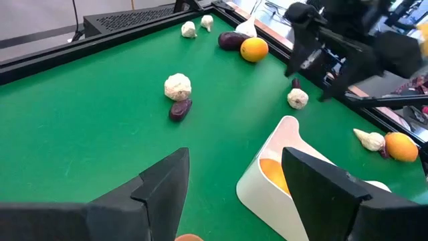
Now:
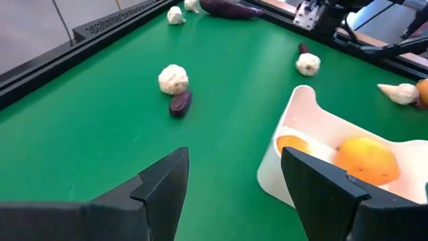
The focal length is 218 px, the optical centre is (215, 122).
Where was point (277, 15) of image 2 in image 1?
[278, 48]
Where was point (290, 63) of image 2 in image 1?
[283, 94]
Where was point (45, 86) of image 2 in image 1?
[58, 67]
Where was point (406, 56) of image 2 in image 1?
[381, 109]
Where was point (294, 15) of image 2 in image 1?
[292, 51]
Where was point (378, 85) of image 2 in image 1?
[353, 129]
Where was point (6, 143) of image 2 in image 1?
[14, 113]
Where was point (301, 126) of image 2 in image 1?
hidden
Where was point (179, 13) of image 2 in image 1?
[193, 29]
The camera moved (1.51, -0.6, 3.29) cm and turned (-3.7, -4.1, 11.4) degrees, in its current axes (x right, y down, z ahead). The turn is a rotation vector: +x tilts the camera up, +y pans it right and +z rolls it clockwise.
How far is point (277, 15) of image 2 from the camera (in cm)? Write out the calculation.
Match in image 1: (278, 48)
Lens distortion: small
Corrected for the turn = (278, 48) rotated by (3.7, 4.1, -11.4) degrees = (279, 17)
Parallax in x = 279 - 277 = 2 px, too small to triangulate
Depth by eye: about 58.8 cm
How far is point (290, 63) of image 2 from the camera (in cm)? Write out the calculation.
Match in image 1: (283, 94)
Lens distortion: small
Corrected for the turn = (283, 94) rotated by (3.7, 4.1, -11.4) degrees = (293, 64)
Parallax in x = 293 - 290 = 3 px, too small to triangulate
Depth by eye: about 47.2 cm
